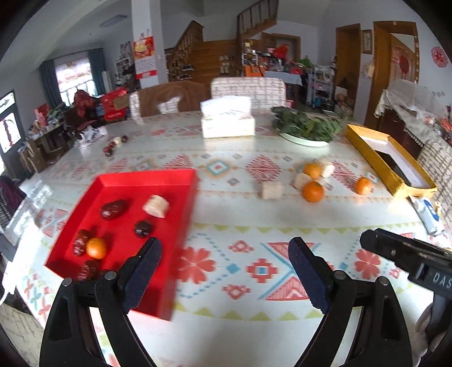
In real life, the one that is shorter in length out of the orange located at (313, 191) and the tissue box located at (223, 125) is the orange.
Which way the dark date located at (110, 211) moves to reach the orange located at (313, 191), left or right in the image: right.
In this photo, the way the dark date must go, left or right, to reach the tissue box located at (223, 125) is right.
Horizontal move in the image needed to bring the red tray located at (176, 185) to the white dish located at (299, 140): right.
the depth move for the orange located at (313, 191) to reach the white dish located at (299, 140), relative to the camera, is farther
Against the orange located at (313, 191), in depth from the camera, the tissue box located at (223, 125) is farther.
